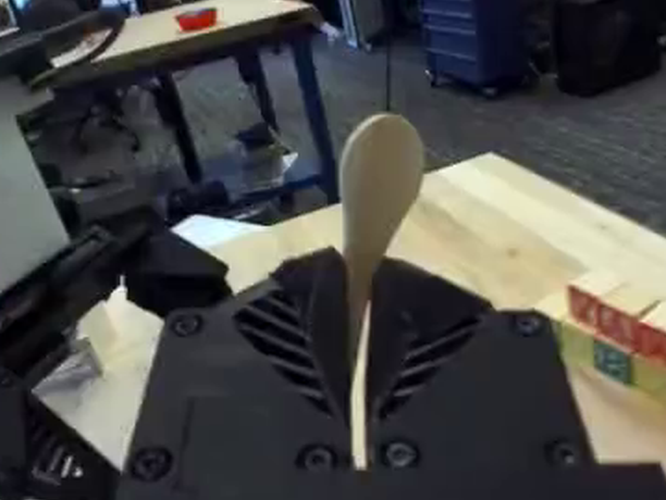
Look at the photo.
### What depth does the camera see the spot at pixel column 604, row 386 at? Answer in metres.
0.480

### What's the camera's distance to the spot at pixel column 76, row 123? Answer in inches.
178.4

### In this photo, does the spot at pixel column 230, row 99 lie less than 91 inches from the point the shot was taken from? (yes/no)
no

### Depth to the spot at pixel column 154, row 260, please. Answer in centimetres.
43.1

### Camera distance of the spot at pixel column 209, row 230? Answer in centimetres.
93.9

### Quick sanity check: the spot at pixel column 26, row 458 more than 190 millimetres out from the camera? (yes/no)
yes

